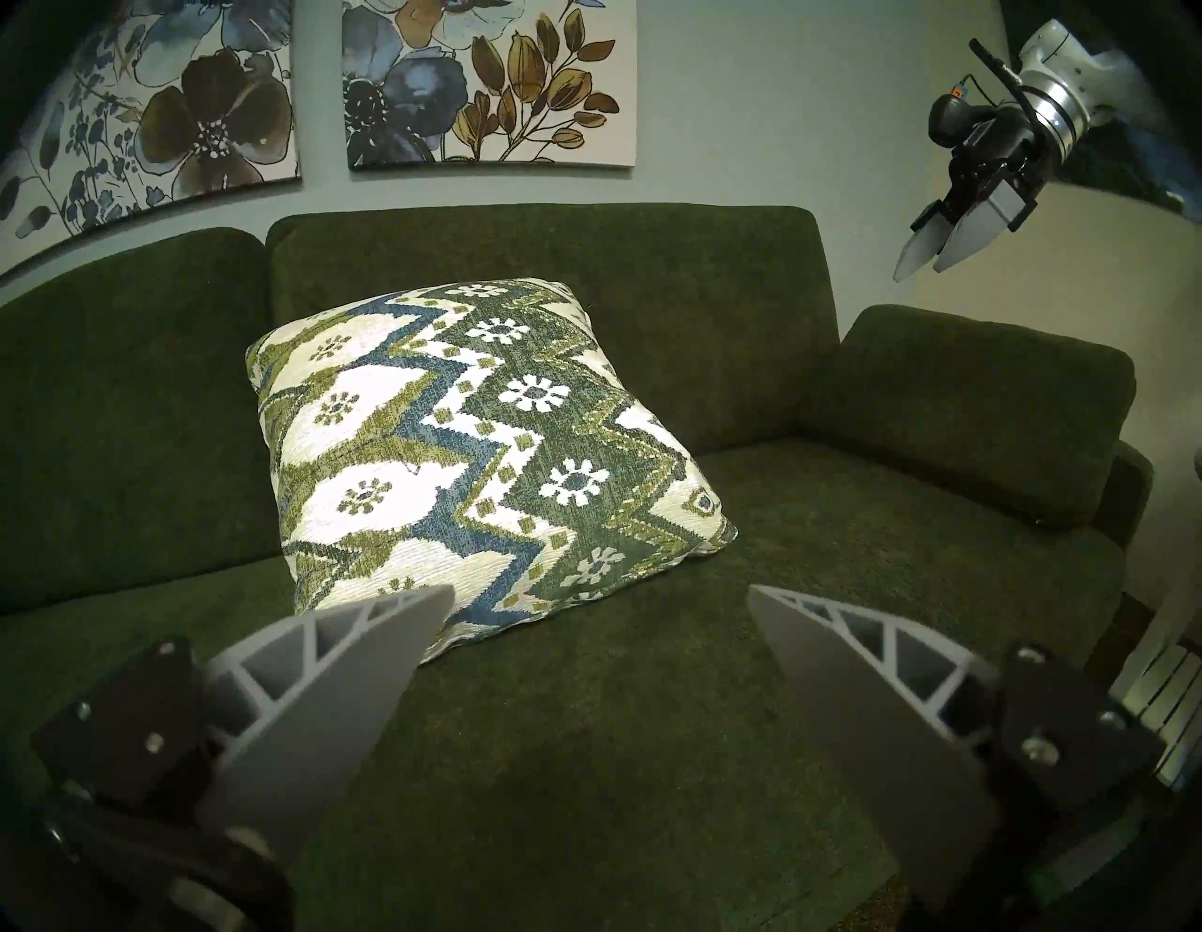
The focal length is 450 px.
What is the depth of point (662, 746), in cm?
31.0
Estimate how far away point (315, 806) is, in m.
0.065
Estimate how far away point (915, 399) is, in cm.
64.1
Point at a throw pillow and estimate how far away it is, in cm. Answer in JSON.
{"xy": [480, 450], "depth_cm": 35.8}
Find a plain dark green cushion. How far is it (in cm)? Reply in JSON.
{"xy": [974, 415], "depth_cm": 56.4}
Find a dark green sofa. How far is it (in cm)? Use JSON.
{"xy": [618, 749], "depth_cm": 30.7}
